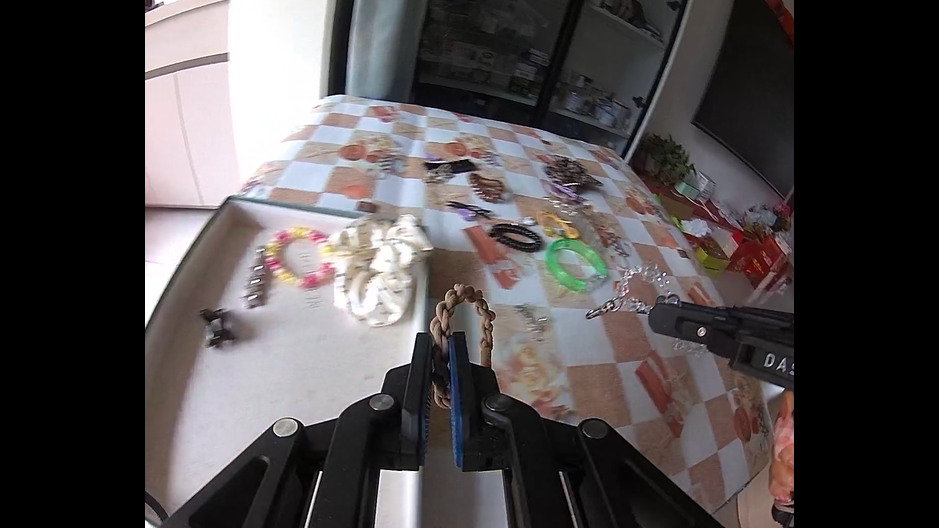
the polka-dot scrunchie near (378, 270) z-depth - 24.1 cm
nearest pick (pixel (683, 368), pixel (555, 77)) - pixel (683, 368)
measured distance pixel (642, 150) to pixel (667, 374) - 152.0 cm
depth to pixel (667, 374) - 28.3 cm
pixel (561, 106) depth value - 103.9 cm
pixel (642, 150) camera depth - 141.0 cm
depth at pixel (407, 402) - 7.7 cm
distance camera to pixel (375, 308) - 23.5 cm
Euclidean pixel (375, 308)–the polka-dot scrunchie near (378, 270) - 3.1 cm
